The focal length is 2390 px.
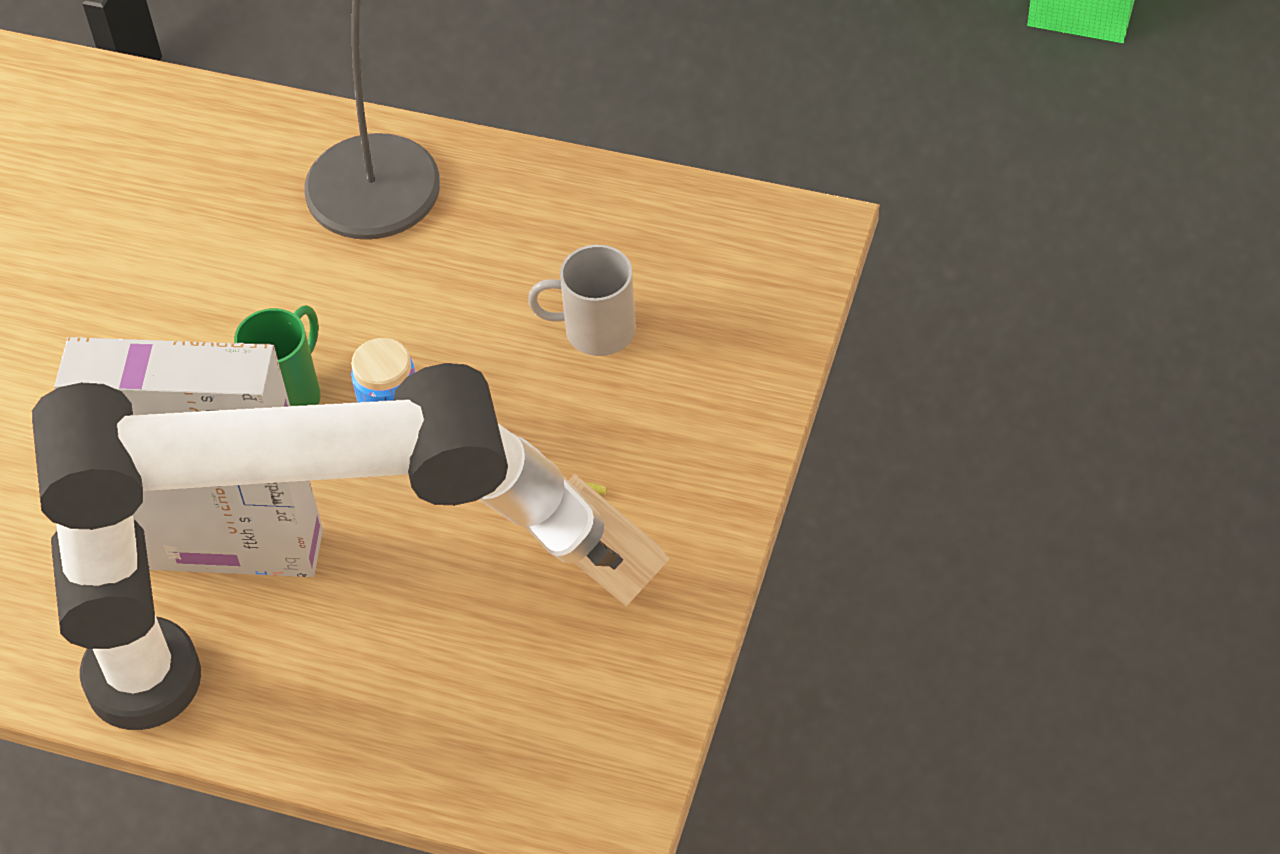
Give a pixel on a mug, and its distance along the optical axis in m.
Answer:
(593, 300), 2.496 m

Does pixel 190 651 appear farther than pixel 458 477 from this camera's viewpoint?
Yes

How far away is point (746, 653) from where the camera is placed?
130.69 inches

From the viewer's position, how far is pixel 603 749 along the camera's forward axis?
229.3 centimetres

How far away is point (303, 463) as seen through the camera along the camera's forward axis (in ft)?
6.787

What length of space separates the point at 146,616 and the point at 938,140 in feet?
6.647

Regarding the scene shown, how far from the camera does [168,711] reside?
2313mm

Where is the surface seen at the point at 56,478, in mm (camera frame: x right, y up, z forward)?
(-489, -43, 1998)

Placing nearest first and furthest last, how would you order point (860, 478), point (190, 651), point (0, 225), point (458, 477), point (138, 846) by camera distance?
point (458, 477) < point (190, 651) < point (0, 225) < point (138, 846) < point (860, 478)

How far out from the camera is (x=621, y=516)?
7.677 feet

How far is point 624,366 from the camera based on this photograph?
8.409 feet

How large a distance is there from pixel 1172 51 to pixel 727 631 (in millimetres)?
1967

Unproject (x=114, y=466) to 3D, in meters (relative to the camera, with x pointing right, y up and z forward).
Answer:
(-0.442, -0.033, 2.007)

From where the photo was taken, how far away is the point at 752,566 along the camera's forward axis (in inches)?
94.80

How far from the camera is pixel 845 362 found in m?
3.610

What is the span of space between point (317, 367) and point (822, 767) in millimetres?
1013

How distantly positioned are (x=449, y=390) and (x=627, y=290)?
0.453 meters

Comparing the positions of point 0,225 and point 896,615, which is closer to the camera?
point 0,225
